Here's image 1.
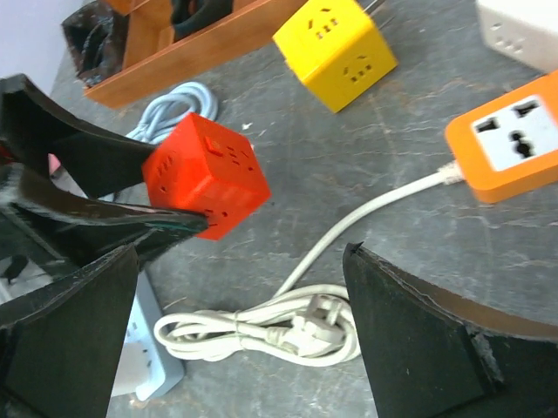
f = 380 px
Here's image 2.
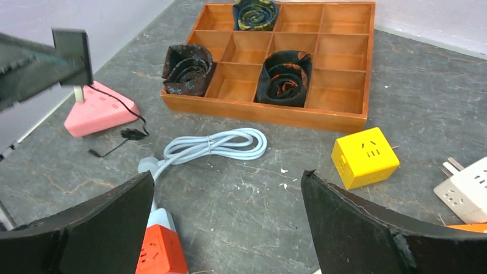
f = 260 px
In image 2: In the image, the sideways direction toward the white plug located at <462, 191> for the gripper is right.
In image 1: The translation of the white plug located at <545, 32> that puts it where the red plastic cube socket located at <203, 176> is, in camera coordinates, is 17.6cm left, 6.9cm down and 3.7cm forward.
